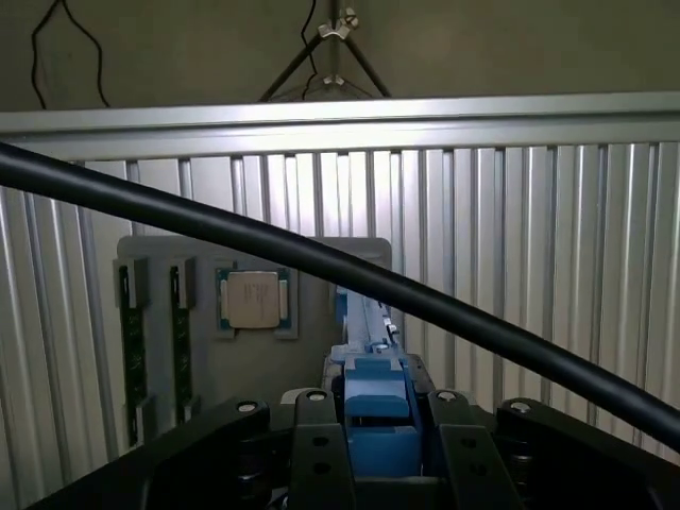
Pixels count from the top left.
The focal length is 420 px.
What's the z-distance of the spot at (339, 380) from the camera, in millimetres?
125 mm.
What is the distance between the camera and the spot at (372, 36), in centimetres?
112.8 cm.
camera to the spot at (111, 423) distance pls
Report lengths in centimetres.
Approximately 33.4 cm.
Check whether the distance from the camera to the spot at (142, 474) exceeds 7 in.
no
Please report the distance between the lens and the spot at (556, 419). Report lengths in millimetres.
Maybe 97 mm.
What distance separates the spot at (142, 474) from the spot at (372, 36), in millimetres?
About 1241 mm apart.
